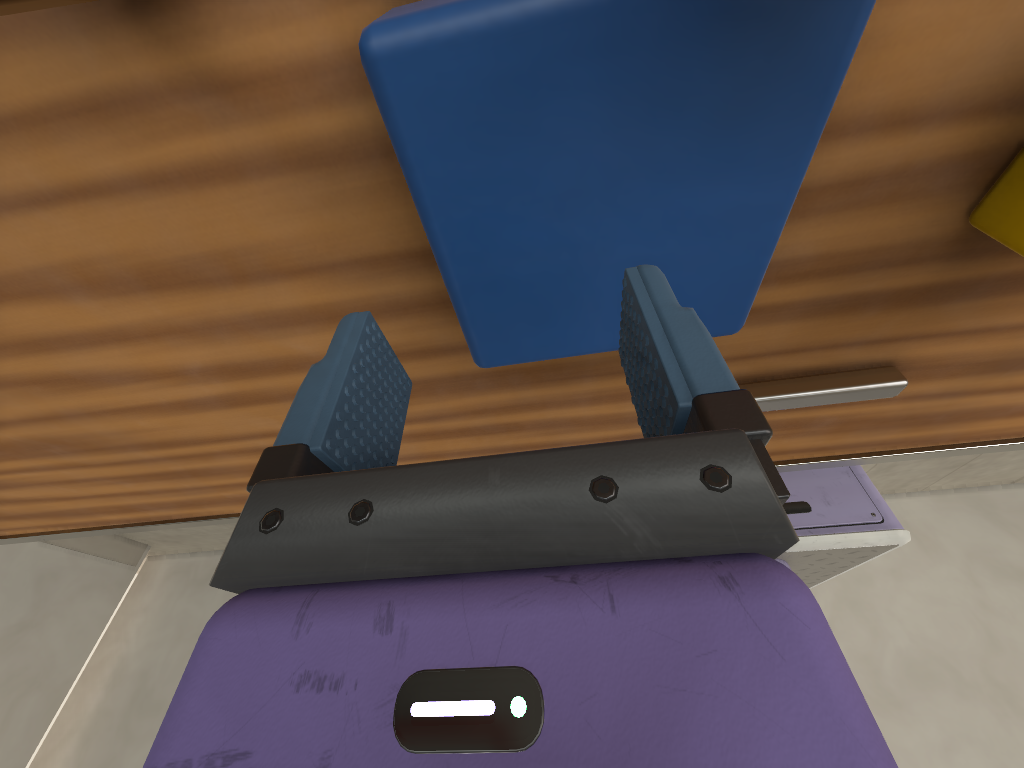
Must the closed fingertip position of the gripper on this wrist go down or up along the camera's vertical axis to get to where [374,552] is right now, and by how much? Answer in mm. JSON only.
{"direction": "down", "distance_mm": 46}

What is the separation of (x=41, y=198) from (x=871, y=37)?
15.64 inches

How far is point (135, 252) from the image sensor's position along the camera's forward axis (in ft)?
0.713

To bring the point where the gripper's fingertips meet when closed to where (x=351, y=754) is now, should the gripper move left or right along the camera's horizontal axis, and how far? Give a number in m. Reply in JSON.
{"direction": "left", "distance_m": 0.017}

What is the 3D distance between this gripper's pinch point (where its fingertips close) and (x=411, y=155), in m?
0.075

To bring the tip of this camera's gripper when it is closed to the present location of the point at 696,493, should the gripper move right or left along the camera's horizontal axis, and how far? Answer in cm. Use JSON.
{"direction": "right", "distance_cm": 3.2}

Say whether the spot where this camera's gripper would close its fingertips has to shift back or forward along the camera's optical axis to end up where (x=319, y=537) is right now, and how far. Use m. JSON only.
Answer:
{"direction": "back", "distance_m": 0.065}

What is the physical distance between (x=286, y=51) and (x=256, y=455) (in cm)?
37.8

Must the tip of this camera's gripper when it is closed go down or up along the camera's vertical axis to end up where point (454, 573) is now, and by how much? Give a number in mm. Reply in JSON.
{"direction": "down", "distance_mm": 49}

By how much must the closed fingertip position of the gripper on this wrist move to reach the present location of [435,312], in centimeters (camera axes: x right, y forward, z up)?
(-5.0, 12.6, 3.2)

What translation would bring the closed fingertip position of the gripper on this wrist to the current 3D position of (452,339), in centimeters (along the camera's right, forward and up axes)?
(-4.1, 14.7, 1.5)

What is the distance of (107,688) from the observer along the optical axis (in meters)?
2.911

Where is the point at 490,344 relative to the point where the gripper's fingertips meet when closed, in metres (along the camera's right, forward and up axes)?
(-0.009, 0.082, 0.005)

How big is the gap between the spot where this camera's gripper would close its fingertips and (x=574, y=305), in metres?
0.075

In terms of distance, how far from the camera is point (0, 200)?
7.60 inches

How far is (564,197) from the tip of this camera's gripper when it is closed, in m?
0.065

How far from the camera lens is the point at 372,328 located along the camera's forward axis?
0.397 feet

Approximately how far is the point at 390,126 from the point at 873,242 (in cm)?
27.7

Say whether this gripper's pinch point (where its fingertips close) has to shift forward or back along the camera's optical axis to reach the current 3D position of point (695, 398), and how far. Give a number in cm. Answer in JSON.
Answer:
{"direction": "back", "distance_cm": 5.4}

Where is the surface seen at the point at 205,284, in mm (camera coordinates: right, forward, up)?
(-195, 235, 63)
